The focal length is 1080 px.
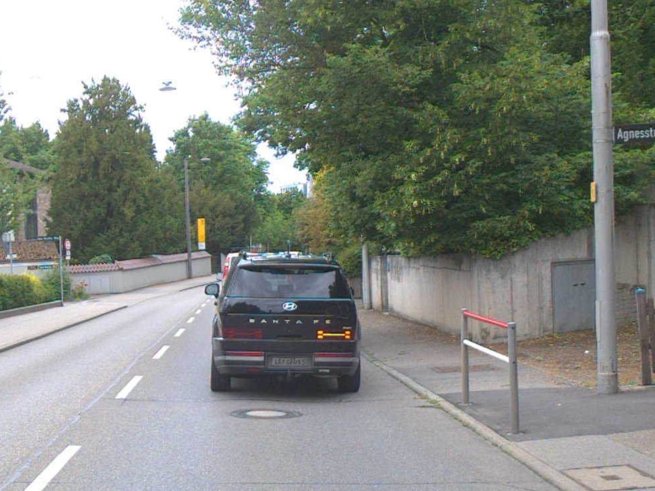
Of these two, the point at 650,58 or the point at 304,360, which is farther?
the point at 650,58

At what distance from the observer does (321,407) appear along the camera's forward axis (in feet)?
41.0

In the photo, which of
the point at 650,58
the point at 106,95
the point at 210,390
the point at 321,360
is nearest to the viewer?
the point at 321,360

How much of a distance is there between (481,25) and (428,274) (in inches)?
265

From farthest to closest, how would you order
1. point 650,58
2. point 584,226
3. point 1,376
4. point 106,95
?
point 106,95
point 650,58
point 584,226
point 1,376

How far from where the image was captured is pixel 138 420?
11.2 metres

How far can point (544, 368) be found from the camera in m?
15.6

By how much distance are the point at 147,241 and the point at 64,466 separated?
213 feet

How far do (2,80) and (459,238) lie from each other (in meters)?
50.5

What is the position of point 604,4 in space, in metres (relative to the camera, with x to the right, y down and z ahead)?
(2.98, -2.49, 11.91)

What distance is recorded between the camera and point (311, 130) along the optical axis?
73.5ft

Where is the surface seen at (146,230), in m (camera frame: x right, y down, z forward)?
(-12.21, -0.95, 72.20)

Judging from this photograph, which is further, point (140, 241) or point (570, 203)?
point (140, 241)

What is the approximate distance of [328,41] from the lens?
2100 cm

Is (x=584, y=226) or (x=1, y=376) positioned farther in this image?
(x=584, y=226)

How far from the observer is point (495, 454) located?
9147 millimetres

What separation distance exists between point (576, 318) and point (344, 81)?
19.8 feet

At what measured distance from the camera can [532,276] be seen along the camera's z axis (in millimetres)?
19315

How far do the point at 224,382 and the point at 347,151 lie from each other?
9.44 m

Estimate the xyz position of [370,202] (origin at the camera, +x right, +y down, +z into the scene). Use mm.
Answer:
(823, -786, 20806)

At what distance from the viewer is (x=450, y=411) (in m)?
11.8

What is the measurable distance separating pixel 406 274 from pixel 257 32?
8.98 meters

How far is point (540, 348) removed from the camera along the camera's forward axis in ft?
60.2
